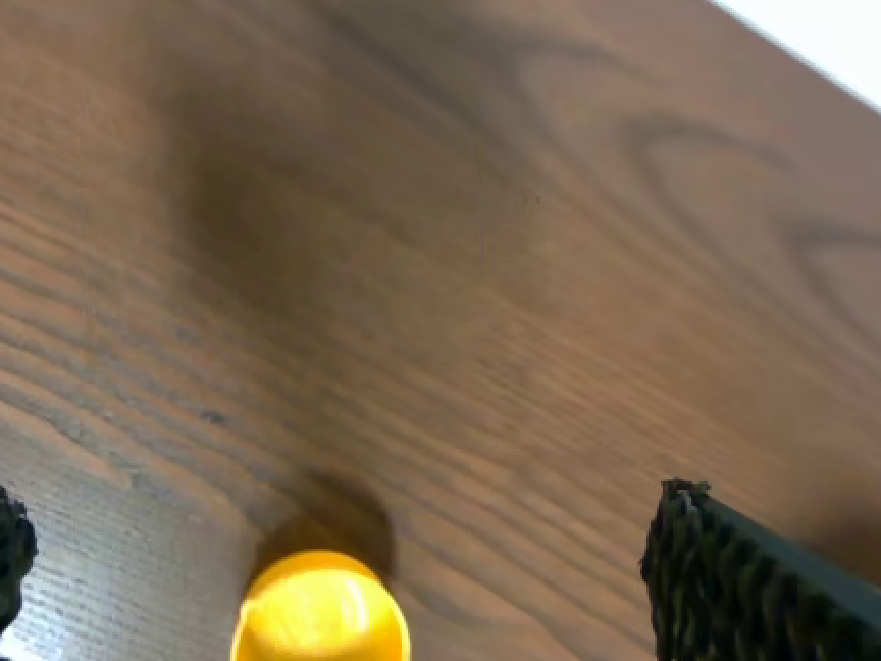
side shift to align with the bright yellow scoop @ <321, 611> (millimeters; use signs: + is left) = 9
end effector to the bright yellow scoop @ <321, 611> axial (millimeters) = 111
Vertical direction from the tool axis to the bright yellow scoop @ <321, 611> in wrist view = down
